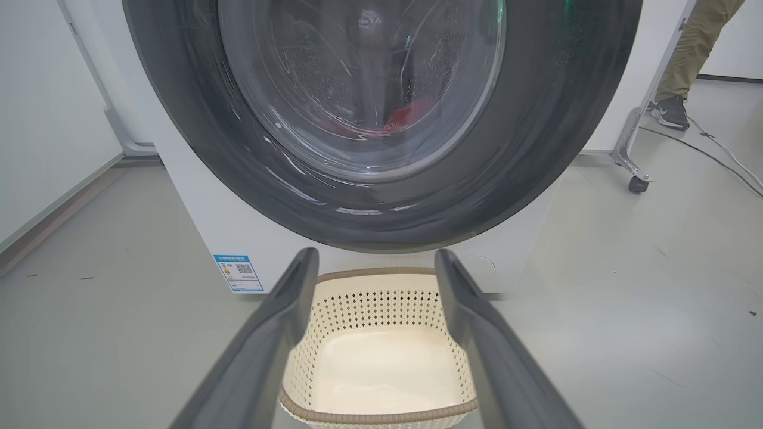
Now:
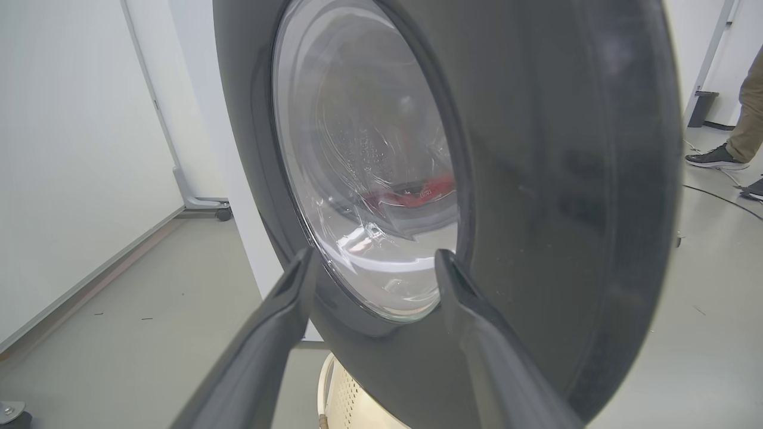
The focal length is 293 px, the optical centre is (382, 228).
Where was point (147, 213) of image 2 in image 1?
[78, 161]
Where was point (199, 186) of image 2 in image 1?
[136, 129]
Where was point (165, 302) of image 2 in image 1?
[107, 259]
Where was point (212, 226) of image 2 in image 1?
[157, 175]
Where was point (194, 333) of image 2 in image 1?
[141, 290]
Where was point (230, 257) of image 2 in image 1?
[180, 208]
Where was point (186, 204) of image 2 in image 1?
[125, 150]
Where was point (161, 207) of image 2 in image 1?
[95, 153]
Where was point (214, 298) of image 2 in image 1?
[163, 252]
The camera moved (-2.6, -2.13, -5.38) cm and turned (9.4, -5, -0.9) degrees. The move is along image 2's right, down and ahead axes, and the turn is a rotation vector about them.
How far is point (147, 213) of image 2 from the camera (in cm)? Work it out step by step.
Same point in image 1: (78, 161)
Lens distortion: too large to triangulate
Estimated depth ≈ 103.3 cm
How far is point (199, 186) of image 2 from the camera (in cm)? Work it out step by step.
Same point in image 1: (136, 129)
Lens distortion: too large to triangulate
Estimated depth ≈ 122.6 cm
